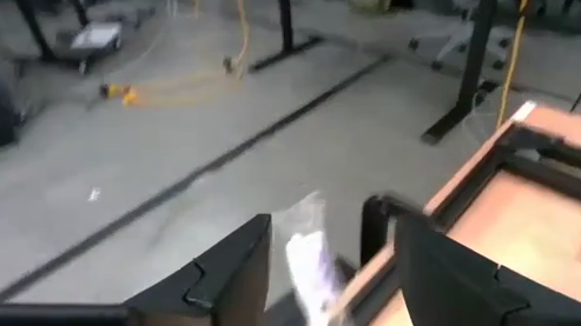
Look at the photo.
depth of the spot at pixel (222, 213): 1.647 metres
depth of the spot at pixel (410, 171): 1.756 metres
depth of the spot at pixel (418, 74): 2.497 metres
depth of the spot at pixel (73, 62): 2.928 metres
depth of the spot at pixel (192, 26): 3.553 metres
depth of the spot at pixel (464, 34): 2.652 metres
